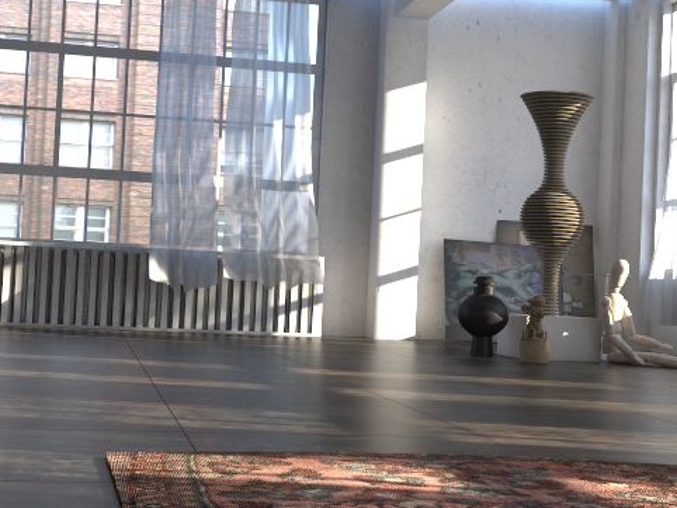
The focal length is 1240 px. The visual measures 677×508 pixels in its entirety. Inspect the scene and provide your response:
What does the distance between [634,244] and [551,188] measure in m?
3.03

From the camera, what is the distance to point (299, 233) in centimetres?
1292

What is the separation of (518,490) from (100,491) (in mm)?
1073

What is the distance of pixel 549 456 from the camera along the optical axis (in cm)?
412

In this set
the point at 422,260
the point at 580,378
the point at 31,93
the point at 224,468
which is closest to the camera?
the point at 224,468

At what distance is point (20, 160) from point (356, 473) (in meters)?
10.3

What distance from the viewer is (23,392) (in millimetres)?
5570

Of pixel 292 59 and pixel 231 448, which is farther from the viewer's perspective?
pixel 292 59

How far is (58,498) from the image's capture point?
295 cm

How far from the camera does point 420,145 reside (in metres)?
13.5

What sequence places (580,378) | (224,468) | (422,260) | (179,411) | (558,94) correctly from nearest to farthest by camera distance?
1. (224,468)
2. (179,411)
3. (580,378)
4. (558,94)
5. (422,260)

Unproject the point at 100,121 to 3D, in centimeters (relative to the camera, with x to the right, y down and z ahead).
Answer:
(-252, -140, 1318)

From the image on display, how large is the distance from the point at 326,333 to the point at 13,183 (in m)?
3.69

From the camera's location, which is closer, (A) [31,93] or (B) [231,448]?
(B) [231,448]

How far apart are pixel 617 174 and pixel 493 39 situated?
2071 millimetres

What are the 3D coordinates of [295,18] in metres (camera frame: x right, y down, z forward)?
(-0.46, -2.53, 13.36)

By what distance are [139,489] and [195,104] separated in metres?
10.5

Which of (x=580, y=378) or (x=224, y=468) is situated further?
(x=580, y=378)

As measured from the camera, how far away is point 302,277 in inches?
495

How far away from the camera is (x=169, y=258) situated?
12.7 meters

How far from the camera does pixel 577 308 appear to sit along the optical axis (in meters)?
14.1

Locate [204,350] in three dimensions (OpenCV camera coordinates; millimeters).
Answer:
(-1041, 747, 9689)

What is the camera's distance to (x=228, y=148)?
43.2 ft
